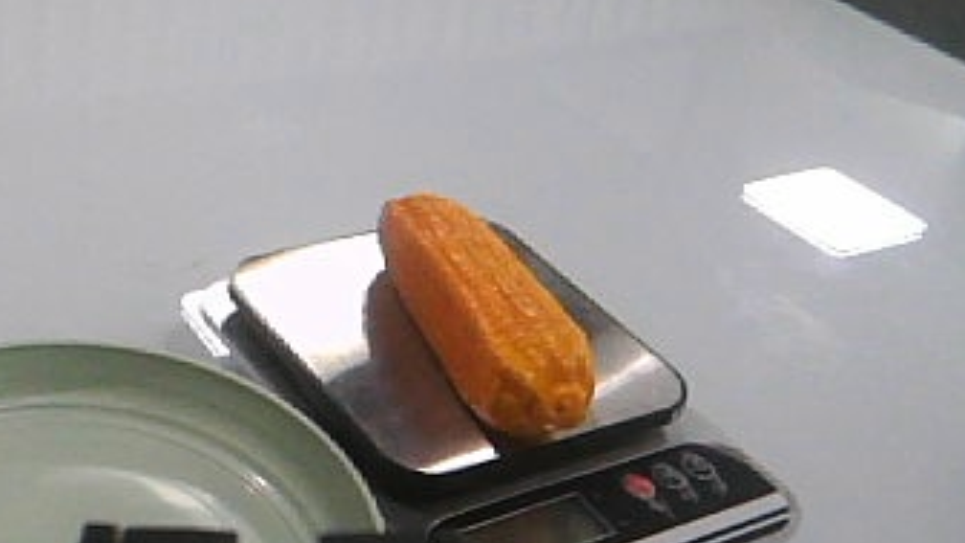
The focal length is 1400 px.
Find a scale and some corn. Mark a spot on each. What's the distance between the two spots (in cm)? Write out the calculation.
Scale: at (593, 515), depth ≈ 47.9 cm
Corn: at (509, 346), depth ≈ 47.1 cm
Gap in the image plane ≈ 6.5 cm
Depth gap = 47.9 - 47.1 = 0.8 cm
Distance = √(gap in the image plane² + depth gap²) = √(6.5² + 0.8²) = 6.5 cm
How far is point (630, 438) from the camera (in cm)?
51.2
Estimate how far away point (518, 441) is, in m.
0.48
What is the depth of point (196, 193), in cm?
67.7
